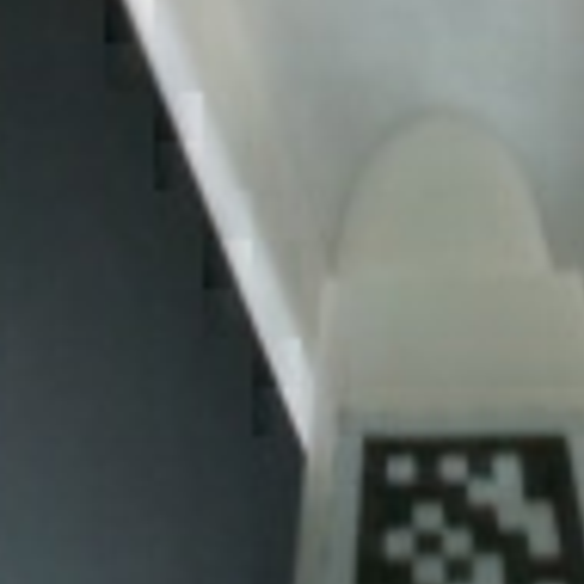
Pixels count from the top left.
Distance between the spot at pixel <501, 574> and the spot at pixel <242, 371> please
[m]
around 0.085 meters
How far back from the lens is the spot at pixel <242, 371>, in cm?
around 15.5 centimeters
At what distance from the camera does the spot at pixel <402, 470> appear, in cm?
around 8.2 centimeters
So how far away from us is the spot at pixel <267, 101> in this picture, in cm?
around 14.1 centimeters
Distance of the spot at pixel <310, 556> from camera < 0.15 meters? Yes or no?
yes
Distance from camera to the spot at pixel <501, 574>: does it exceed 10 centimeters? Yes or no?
no
